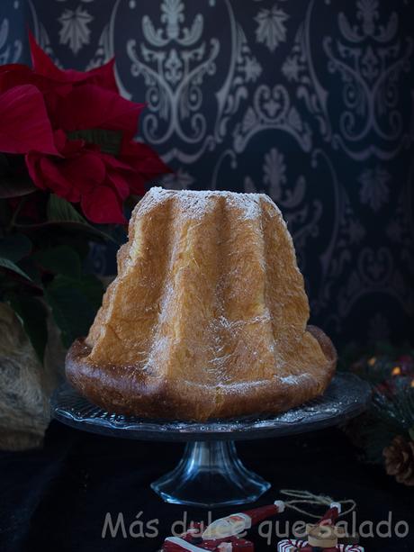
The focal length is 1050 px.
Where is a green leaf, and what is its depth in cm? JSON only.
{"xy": [71, 217], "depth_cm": 107.8}
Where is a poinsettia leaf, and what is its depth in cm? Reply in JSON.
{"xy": [74, 304], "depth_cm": 108.4}
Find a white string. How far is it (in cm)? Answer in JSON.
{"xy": [314, 501], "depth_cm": 95.5}
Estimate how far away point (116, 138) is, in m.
1.132
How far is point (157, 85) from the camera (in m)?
1.369
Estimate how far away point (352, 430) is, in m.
1.106
